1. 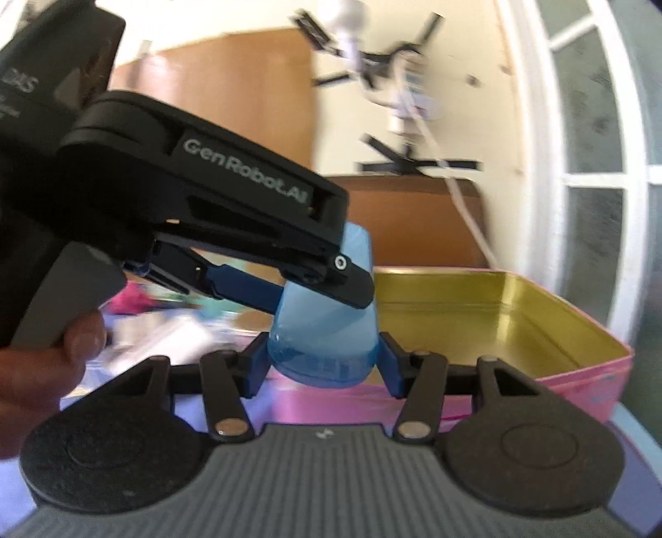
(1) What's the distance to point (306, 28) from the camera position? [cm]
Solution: 44.8
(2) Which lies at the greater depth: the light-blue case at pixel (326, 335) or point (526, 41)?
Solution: point (526, 41)
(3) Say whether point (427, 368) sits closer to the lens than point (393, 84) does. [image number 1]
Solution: Yes
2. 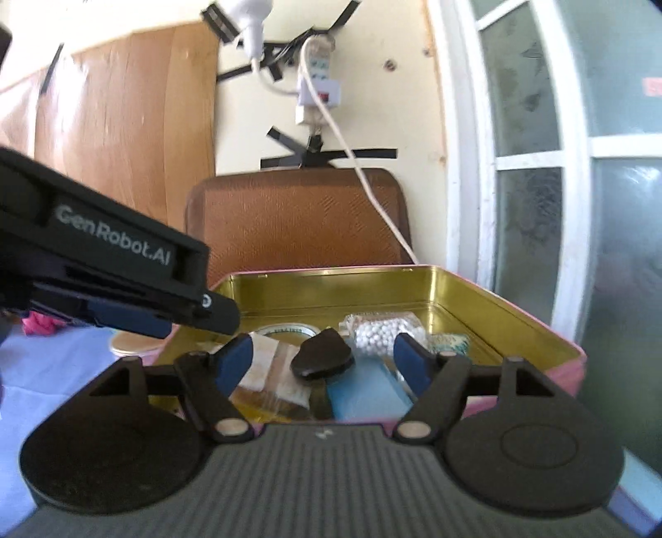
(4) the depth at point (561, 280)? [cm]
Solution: 27.0
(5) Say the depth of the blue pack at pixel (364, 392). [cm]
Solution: 19.9
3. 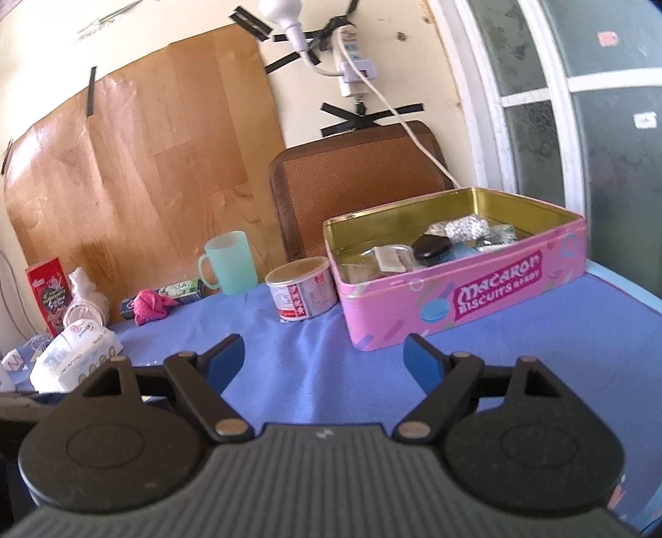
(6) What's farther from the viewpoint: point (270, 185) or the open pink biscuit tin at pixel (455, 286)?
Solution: point (270, 185)
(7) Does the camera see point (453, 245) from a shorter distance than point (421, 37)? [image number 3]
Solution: Yes
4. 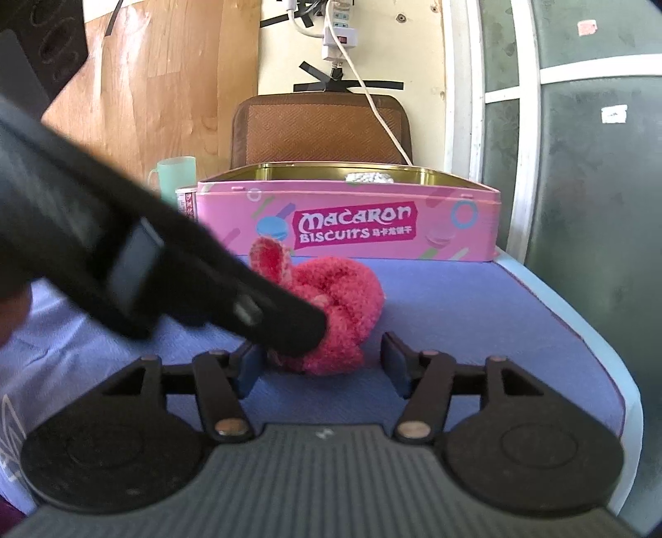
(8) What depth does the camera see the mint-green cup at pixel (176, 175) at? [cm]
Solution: 50.0
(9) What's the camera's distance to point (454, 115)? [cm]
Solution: 53.2
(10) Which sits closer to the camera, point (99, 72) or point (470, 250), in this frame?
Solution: point (470, 250)
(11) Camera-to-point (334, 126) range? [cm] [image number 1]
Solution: 49.1
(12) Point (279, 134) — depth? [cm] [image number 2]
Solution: 45.5
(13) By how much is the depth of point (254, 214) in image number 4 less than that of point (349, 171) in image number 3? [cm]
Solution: 29.0
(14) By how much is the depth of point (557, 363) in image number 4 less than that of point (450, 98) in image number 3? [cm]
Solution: 42.0
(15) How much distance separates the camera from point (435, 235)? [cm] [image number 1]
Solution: 48.9
